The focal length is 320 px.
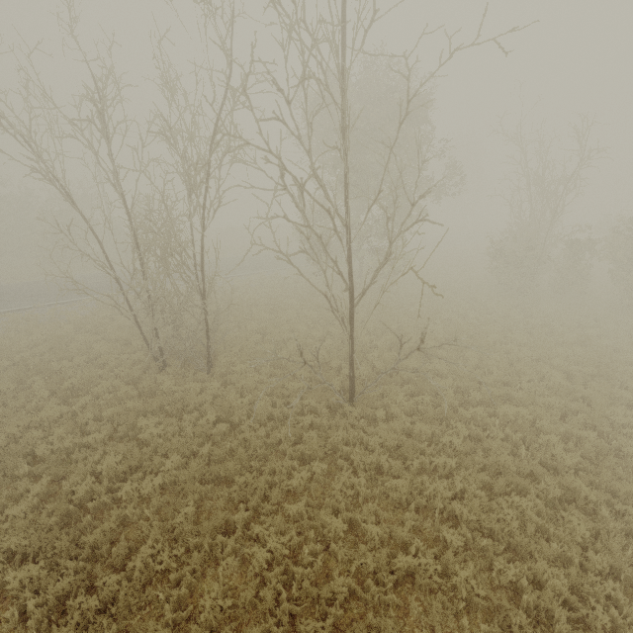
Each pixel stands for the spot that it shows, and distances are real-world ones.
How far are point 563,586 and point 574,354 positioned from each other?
11072 millimetres

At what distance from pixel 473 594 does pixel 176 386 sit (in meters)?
9.85

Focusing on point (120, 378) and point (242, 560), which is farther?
point (120, 378)

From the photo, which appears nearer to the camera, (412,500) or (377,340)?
(412,500)

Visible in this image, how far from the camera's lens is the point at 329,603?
575cm

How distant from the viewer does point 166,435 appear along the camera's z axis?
9.18 metres

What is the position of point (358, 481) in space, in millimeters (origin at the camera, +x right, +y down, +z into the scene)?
(1027, 4024, 7734)

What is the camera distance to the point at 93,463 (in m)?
8.16

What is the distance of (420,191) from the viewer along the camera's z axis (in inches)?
838

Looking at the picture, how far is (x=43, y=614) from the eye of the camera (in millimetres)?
5461

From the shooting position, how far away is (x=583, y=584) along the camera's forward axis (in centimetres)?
594

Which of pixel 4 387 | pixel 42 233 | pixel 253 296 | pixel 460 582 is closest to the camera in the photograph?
pixel 460 582

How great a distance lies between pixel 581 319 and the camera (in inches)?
662

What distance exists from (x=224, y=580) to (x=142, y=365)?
30.0 feet

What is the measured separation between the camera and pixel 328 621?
16.8ft

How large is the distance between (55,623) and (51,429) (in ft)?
16.8

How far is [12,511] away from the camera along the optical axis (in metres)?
6.90

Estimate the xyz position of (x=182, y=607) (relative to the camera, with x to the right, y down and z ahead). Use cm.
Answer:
(-241, 525, 570)

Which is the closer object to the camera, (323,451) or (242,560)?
(242,560)

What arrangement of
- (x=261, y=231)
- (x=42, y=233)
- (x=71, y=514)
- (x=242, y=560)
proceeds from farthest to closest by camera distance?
(x=261, y=231)
(x=42, y=233)
(x=71, y=514)
(x=242, y=560)

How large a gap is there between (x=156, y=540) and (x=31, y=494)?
11.6 ft

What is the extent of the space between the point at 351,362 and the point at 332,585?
5382 millimetres

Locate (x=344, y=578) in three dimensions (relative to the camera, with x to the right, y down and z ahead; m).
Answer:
(0.52, 4.79, 5.79)
